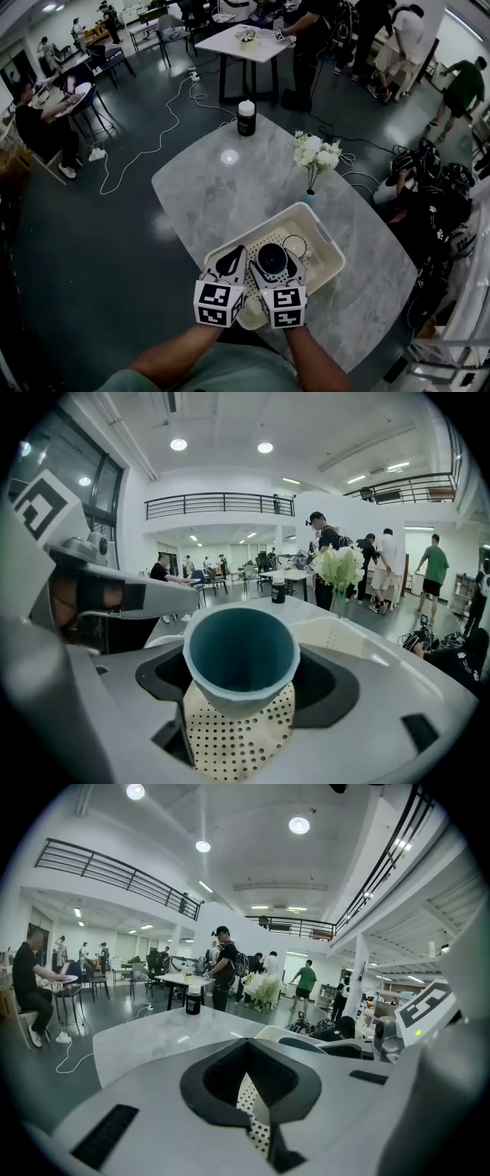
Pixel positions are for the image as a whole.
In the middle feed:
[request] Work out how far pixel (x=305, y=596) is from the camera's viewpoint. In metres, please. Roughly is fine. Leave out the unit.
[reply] 1.8
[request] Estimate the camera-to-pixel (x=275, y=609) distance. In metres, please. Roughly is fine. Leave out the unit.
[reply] 0.6
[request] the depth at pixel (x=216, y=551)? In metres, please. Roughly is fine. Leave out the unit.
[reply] 6.5
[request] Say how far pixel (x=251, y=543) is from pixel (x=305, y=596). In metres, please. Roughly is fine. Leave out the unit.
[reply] 5.3
